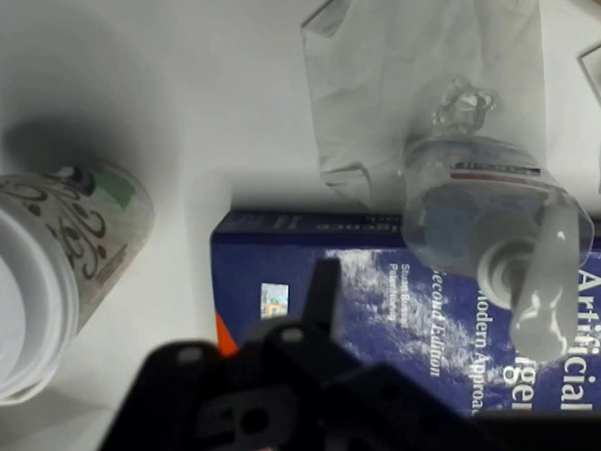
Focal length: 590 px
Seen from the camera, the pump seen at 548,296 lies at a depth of 0.145 metres.
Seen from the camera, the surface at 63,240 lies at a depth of 0.245 metres.
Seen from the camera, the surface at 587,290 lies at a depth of 0.271 metres.
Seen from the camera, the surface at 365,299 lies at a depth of 0.289 metres.
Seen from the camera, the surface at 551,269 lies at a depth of 0.148 metres.
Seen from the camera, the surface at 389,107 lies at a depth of 0.298 metres.
